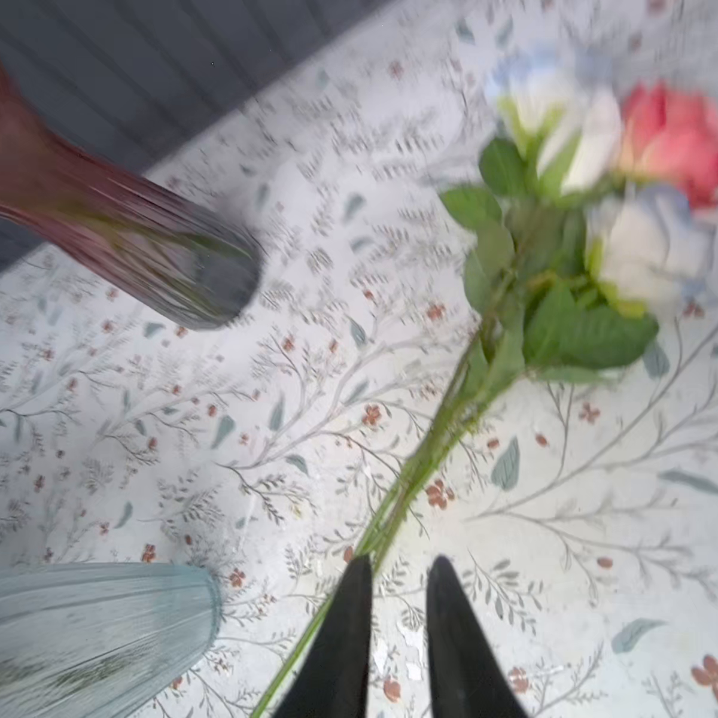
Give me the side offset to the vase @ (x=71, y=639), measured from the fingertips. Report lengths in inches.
left 7.0
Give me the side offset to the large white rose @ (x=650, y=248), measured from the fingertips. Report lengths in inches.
right 5.2
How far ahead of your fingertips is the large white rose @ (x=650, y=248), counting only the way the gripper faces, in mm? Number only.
146
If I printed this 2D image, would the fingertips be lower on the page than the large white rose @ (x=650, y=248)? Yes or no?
yes
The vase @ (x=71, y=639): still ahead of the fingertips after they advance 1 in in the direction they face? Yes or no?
yes
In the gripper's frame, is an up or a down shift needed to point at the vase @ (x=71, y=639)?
down
